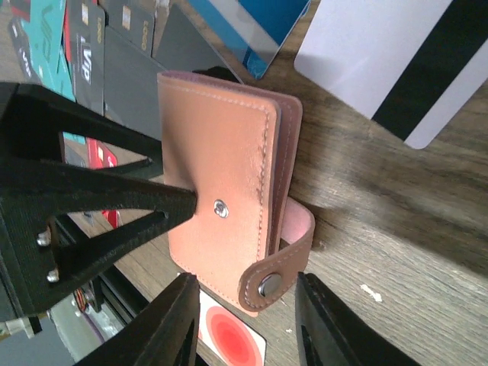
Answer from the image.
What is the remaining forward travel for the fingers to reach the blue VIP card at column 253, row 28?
approximately 6.0 cm
